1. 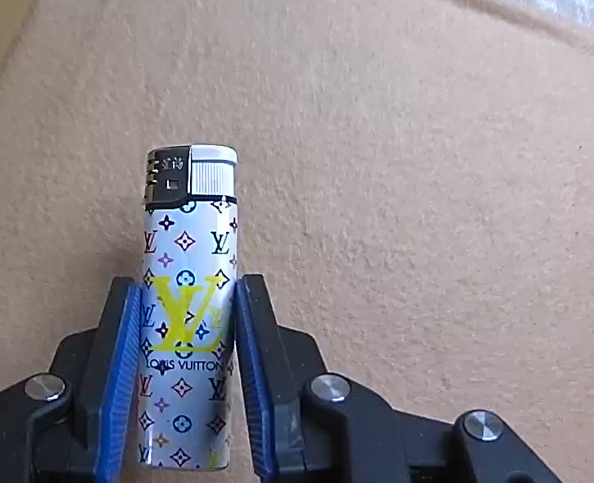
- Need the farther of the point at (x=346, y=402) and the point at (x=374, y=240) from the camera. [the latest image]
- The point at (x=374, y=240).
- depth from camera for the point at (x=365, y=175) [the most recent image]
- ~16.6 centimetres.
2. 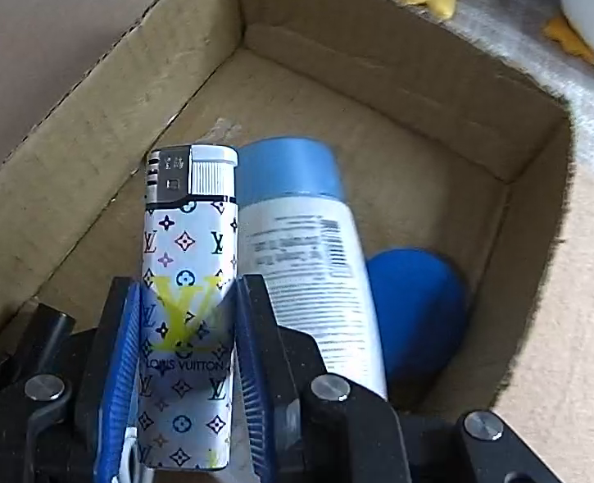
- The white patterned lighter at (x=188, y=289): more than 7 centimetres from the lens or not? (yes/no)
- Yes.
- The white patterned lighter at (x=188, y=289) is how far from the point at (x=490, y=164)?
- ~16.5 centimetres.
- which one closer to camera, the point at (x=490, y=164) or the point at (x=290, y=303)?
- The point at (x=290, y=303).
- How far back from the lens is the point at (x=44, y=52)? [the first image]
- ~16.0 centimetres.
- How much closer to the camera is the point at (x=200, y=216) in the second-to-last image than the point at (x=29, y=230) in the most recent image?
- 5.9 centimetres.
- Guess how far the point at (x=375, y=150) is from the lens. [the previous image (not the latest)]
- ~16.9 centimetres.
